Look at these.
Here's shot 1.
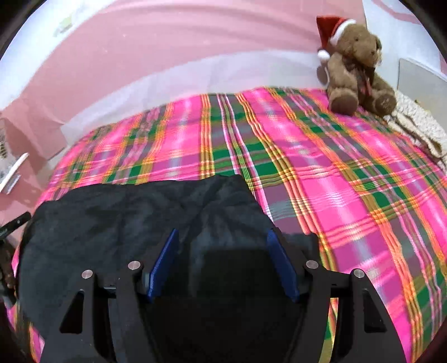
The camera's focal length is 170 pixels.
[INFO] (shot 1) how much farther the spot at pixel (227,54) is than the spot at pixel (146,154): 10.5 cm
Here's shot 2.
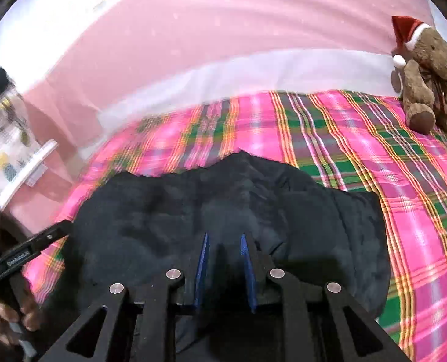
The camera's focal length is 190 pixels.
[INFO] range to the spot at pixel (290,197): 19.2 cm
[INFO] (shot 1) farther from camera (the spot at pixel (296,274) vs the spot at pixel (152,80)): the spot at pixel (152,80)
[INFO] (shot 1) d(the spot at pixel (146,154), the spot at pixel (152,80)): 40.1 cm
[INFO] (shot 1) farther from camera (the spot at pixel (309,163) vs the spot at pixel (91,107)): the spot at pixel (91,107)
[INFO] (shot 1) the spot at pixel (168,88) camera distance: 60.8 cm
